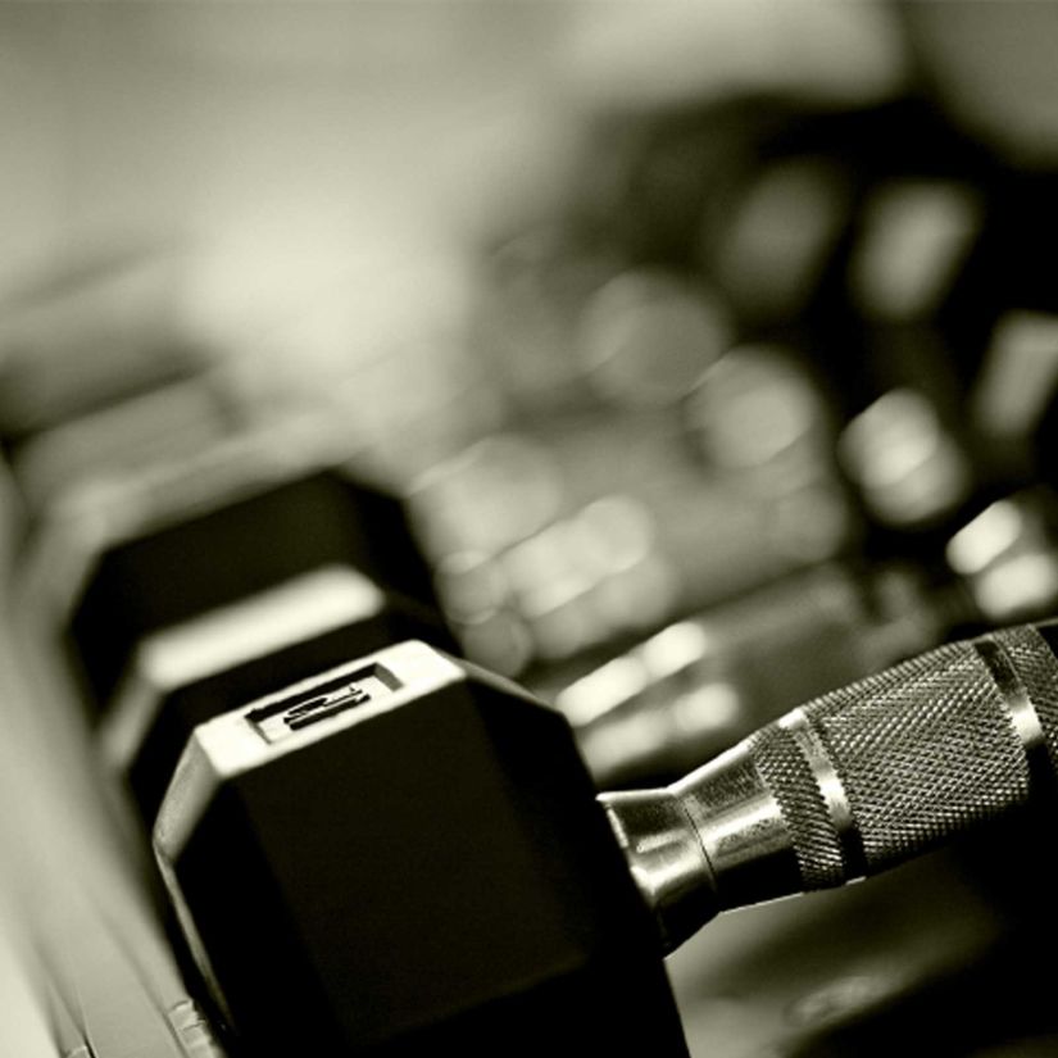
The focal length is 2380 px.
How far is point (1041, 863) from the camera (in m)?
0.503
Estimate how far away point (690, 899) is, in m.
0.449
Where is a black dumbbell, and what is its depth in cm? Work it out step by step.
Pixel: (409, 873)
Edges: (175, 777), (667, 985)
Size in pixels = sqrt((667 - 175)^2 + (985 - 777)^2) = 534 px
Real size ≈ 9.4 cm
Depth = focal length * real size / size in pixels = 2380 * 9.4 / 534 = 41.9 cm
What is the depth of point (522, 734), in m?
0.432
